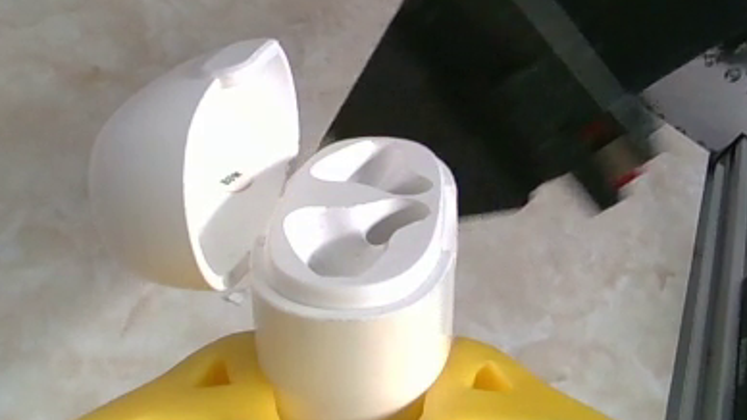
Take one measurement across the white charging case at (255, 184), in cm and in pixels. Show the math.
Real size: about 4.2 cm
Opposite edges: (156, 81), (437, 375)
Size in the image = sqrt((437 - 156)^2 + (375 - 81)^2) = 407 px
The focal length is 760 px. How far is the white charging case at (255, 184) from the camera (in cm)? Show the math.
Depth = focal length * real size / size in the image = 760 * 4.2 / 407 = 7.8 cm
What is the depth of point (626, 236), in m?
0.518
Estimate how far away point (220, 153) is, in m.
0.079
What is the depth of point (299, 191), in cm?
8.4
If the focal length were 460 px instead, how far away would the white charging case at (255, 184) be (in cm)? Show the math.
Depth = focal length * real size / size in the image = 460 * 4.2 / 407 = 4.7 cm
